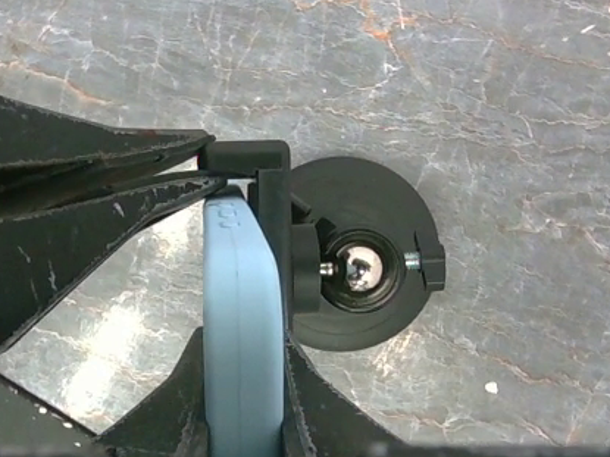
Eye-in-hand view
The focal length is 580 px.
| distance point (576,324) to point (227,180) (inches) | 10.3 |
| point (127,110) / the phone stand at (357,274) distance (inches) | 6.7 |
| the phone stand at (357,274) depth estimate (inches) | 12.6 |
